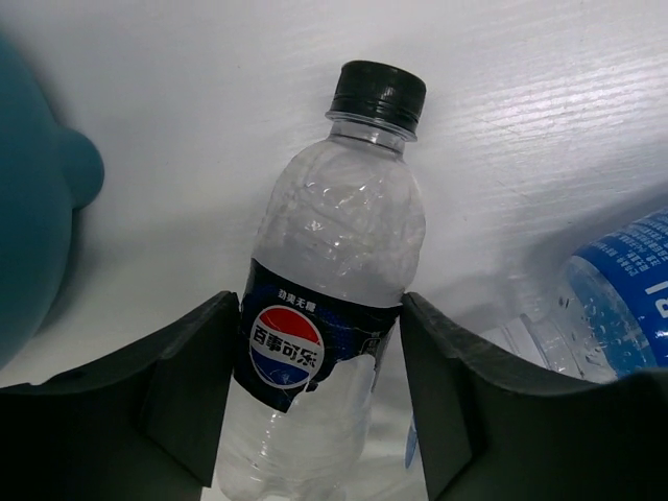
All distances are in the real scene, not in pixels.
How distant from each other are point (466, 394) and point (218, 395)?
0.257 ft

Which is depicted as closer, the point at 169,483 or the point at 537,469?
the point at 537,469

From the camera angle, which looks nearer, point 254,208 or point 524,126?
point 524,126

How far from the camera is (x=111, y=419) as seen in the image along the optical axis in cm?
6.7

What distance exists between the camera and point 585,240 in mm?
158

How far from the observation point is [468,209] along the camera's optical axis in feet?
0.535

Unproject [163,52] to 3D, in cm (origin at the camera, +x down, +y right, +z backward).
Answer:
(-8.6, -7.3, -17.1)

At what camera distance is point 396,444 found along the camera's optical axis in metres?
0.186

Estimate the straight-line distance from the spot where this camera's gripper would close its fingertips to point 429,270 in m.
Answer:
0.049

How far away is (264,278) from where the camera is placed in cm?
12.7

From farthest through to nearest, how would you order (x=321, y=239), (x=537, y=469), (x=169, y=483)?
(x=321, y=239) → (x=169, y=483) → (x=537, y=469)

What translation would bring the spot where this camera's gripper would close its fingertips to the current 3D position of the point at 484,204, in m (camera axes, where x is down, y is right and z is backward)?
(-0.037, 0.064, -0.012)

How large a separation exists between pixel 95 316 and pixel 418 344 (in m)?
0.163

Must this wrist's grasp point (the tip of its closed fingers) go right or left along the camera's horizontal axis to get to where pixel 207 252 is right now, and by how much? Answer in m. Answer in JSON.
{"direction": "left", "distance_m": 0.052}

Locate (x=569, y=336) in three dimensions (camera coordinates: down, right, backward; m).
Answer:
(0.024, 0.071, -0.123)

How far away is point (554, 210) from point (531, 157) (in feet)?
0.074

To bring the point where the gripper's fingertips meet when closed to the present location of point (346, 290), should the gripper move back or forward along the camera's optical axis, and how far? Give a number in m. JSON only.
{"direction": "back", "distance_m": 0.029}

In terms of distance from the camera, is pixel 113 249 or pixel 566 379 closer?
pixel 566 379

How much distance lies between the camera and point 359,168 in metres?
0.123

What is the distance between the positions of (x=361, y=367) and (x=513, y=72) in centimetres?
12.2

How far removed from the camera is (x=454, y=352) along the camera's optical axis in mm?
89

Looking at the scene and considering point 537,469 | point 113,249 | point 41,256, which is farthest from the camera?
point 113,249

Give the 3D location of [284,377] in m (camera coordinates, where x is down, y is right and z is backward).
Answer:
(0.038, -0.016, -0.127)

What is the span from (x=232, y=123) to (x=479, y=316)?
0.431ft

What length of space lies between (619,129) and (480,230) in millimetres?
61

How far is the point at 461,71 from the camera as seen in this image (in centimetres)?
15.5

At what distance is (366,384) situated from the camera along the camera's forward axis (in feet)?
0.440
